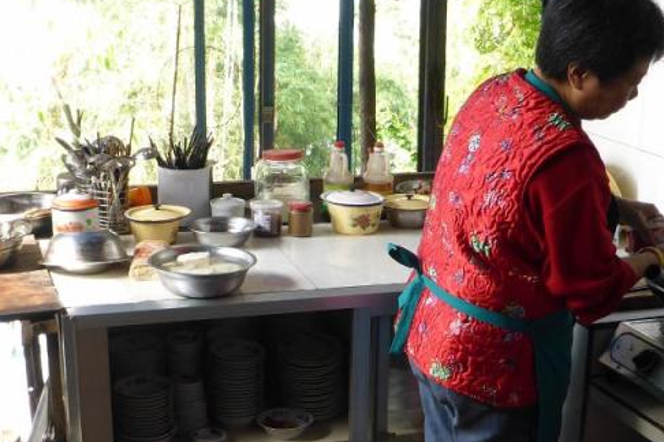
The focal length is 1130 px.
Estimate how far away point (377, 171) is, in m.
3.245
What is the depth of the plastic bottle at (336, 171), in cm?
329.0
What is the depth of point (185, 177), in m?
3.119
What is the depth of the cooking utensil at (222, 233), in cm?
304.6
